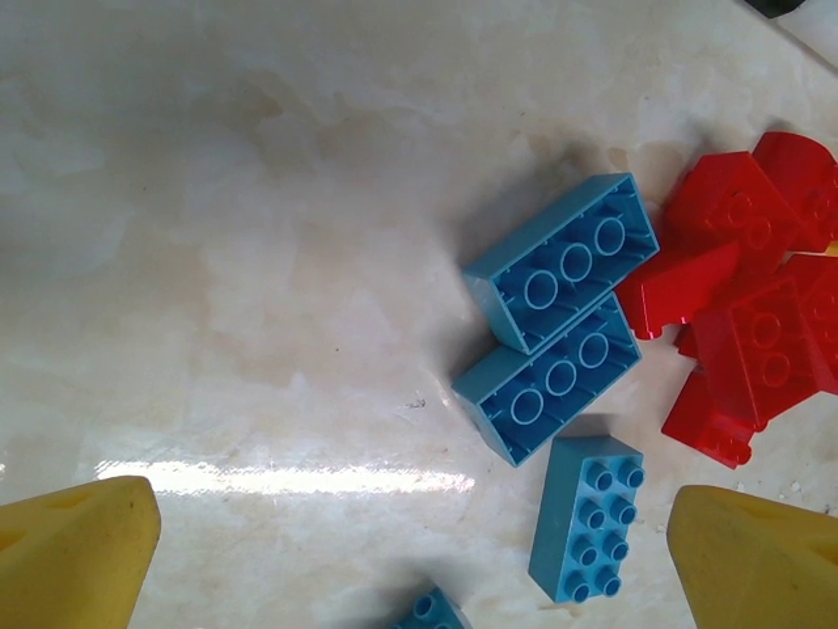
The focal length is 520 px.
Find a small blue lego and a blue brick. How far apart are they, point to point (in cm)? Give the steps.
Small blue lego: at (595, 472), depth ≈ 19.6 cm
Blue brick: at (540, 278), depth ≈ 17.1 cm
Gap across the image ≈ 7.7 cm
Depth gap = 19.6 − 17.1 = 2.5 cm
Total distance = √(gap across the image² + depth gap²) = √(7.7² + 2.5²) = 8.1 cm
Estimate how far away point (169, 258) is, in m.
0.15
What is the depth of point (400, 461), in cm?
18.8
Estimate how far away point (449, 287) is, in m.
0.18
